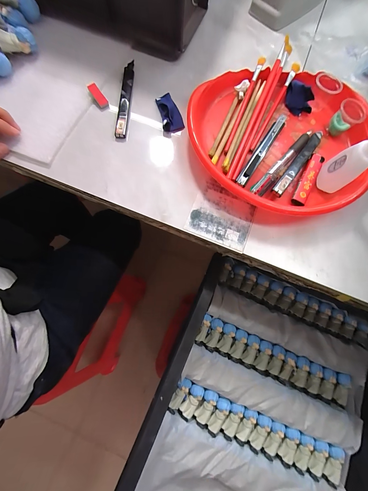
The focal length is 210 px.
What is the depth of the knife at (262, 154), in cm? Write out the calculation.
Edge pixels: (284, 114), (239, 185)
Physical size parallel to the image plane ≈ 11.6 cm
Size in the image = √((284 - 239)² + (185 - 114)²) = 84 px
Distance from the camera = focal length × physical size / size in the image = 210 × 11.6 / 84 = 29.0 cm
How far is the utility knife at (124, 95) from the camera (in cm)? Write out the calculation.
Edge pixels: (131, 60), (119, 139)
Physical size parallel to the image plane ≈ 11.7 cm
Size in the image = √((131 - 119)² + (139 - 60)²) = 80 px
Distance from the camera = focal length × physical size / size in the image = 210 × 11.7 / 80 = 30.7 cm
